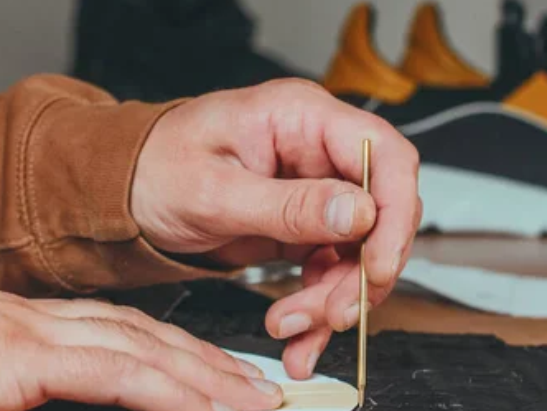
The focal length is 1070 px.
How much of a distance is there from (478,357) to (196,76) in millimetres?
1006

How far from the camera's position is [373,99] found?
1.30 metres

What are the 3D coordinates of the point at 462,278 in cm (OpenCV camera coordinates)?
(16, 6, 92)

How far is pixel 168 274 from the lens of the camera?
72 centimetres

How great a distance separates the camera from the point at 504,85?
4.17 ft

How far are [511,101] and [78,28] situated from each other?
684 mm

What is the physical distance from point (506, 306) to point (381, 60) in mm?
580

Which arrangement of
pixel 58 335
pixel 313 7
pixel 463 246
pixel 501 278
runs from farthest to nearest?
pixel 313 7 → pixel 463 246 → pixel 501 278 → pixel 58 335

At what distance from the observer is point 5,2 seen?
1.91 meters

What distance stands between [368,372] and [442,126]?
0.69 meters

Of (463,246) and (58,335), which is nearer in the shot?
(58,335)

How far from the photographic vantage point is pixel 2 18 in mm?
1908

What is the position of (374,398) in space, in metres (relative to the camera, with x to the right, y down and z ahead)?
(0.05, 0.10, 0.54)

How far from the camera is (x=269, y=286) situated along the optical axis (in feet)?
3.03

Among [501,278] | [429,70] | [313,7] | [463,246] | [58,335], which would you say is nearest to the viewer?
[58,335]

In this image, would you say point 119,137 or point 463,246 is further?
point 463,246

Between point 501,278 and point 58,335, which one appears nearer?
point 58,335

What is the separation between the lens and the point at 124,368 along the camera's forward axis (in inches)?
19.6

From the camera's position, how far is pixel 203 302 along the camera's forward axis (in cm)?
80

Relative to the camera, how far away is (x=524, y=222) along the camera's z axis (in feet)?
3.98

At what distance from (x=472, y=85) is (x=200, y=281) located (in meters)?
0.62

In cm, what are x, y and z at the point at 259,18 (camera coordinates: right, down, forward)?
(-3, -36, 210)

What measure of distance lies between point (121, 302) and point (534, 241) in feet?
1.91
